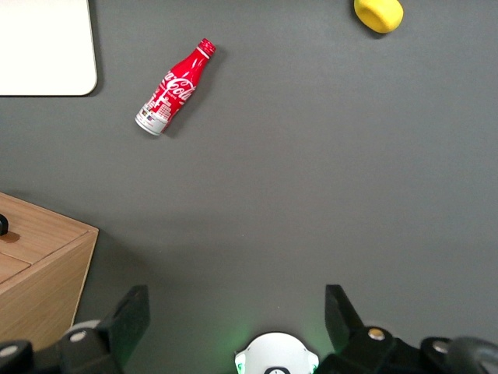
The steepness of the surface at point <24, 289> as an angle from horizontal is 89°.
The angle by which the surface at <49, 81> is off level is 1°.
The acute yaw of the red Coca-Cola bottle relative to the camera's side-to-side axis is 48°.
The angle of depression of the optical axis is 77°.
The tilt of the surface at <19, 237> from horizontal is 88°.
